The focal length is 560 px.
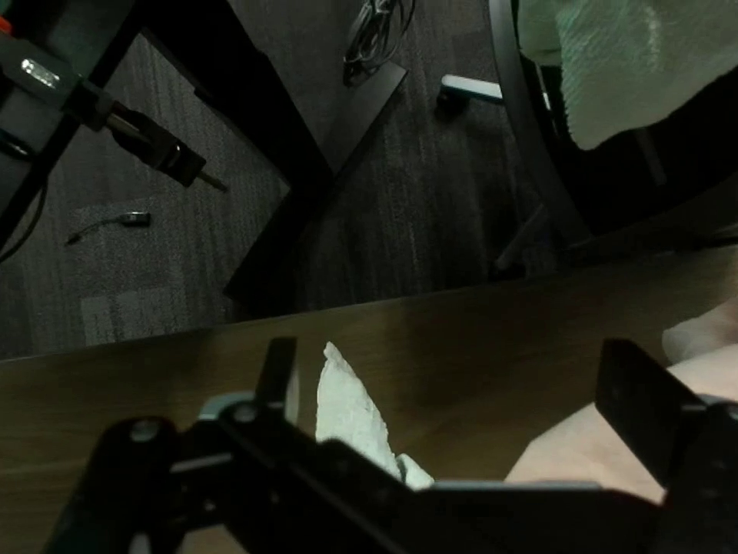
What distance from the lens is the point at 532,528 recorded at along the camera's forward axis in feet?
0.287

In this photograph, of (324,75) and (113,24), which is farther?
(324,75)

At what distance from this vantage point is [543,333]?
521mm

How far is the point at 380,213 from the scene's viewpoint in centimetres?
125.3

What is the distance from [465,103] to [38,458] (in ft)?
3.409

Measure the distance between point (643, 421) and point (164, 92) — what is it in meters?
1.366

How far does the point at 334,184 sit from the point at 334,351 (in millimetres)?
911

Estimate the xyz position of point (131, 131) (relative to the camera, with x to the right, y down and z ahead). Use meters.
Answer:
(-0.132, -0.080, 0.307)

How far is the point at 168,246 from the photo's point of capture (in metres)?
1.293

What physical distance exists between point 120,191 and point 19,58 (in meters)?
1.160

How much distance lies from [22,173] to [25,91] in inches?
1.61

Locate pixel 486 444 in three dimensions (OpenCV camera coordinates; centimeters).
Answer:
(10.7, 15.3, 52.0)

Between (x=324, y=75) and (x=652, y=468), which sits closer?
(x=652, y=468)

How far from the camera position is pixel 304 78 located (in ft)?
4.187

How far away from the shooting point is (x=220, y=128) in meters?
1.292

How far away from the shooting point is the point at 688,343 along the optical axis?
12.31 inches

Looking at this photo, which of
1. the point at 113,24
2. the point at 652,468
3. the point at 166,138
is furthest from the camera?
the point at 166,138

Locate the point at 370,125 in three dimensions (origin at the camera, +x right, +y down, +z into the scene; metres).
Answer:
(0.003, -0.323, 1.210)

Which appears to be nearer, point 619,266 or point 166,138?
point 166,138

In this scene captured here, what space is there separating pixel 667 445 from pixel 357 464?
7.9cm

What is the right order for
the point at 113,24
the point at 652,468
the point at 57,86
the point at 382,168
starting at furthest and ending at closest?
the point at 382,168 → the point at 113,24 → the point at 57,86 → the point at 652,468

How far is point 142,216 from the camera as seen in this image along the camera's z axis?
1295mm

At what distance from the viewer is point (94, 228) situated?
1.306 metres
